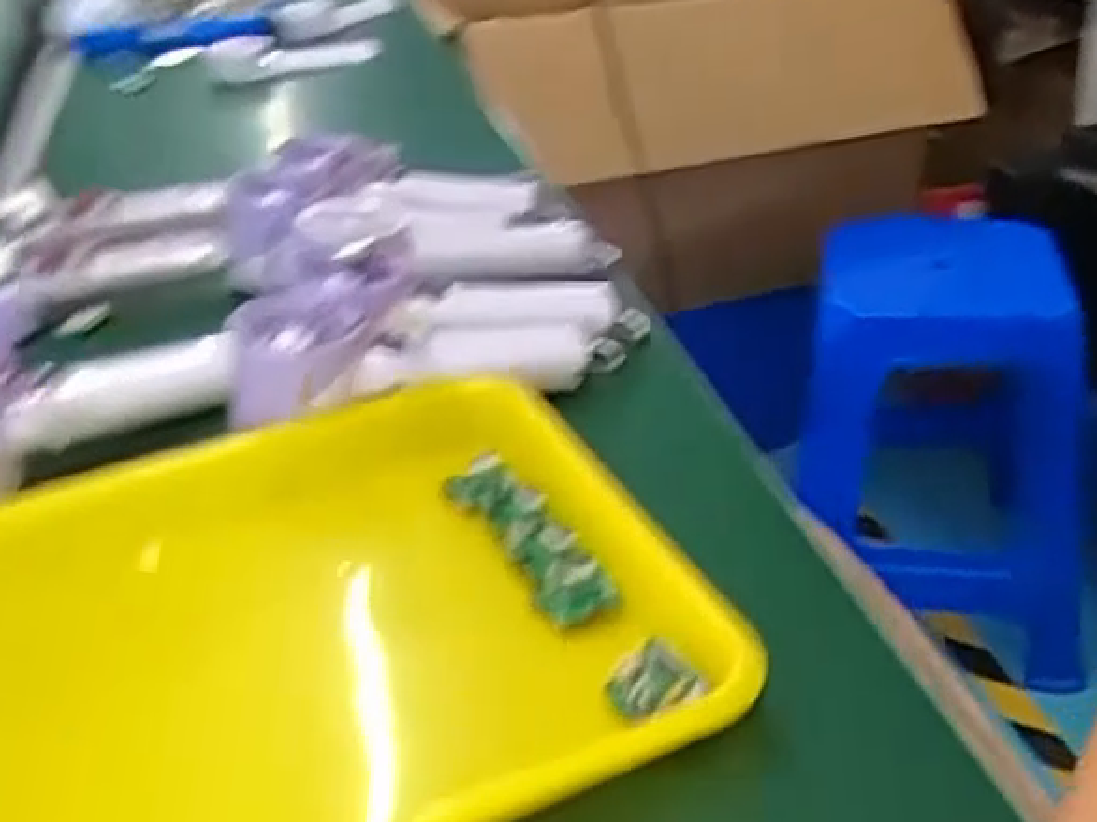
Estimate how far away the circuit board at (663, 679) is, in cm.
41.8
